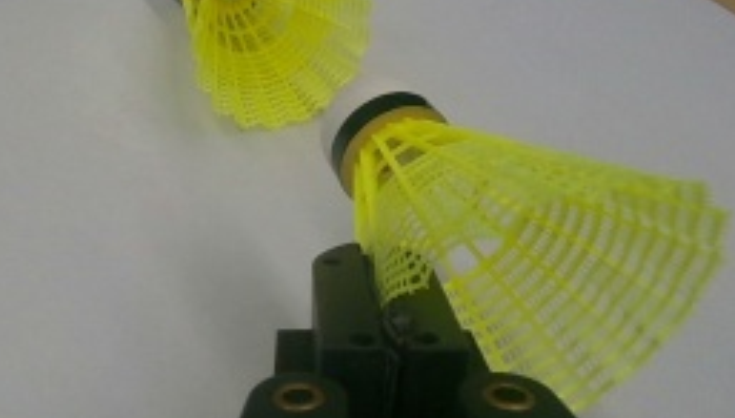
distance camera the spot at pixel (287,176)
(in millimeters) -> 213
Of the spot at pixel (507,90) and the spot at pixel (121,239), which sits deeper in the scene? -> spot at pixel (507,90)
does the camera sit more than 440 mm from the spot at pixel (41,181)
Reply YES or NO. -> NO
